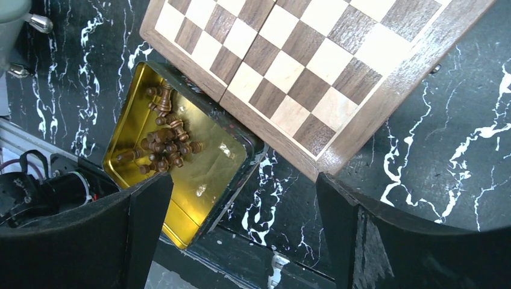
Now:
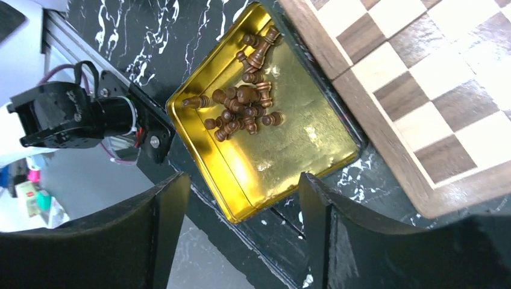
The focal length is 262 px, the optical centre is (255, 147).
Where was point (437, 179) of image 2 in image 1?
[316, 151]
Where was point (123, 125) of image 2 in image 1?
[79, 196]
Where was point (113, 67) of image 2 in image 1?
[60, 148]
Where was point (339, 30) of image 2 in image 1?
[209, 63]
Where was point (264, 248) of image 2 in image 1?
[227, 266]
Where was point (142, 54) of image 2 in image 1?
[80, 129]
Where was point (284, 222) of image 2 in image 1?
[234, 235]
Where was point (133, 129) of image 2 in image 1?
[88, 198]
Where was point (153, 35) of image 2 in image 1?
[85, 110]
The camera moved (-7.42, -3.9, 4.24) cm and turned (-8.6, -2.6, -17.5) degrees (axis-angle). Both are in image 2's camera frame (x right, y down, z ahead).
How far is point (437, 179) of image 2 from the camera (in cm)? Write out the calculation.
Match in image 1: (316, 151)
Lens distortion: small
With the camera's turn undone = (316, 151) rotated by (8.6, 2.6, 17.5) degrees = (331, 132)
Disparity in x = 331 - 437 = -106 px
Pixels from centre = 331 - 255 = 76 px
Depth = (focal length * move right - pixels from centre * move ahead) / disparity = (262 * (-7.42) - 76 * 4.24) / (-106) = (-1944.04 - 322.24) / (-106) = -2266.28 / (-106) = 21.4 cm
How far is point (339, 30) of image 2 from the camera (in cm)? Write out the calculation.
Match in image 1: (209, 63)
Lens distortion: small
With the camera's turn undone = (209, 63) rotated by (8.6, 2.6, 17.5) degrees = (254, 9)
Disparity in x = 254 - 339 = -85 px
Pixels from centre = 254 - 255 = -1 px
Depth = (focal length * move right - pixels from centre * move ahead) / disparity = (262 * (-7.42) - (-1) * 4.24) / (-85) = (-1944.04 - (-4.24)) / (-85) = -1939.8 / (-85) = 22.8 cm
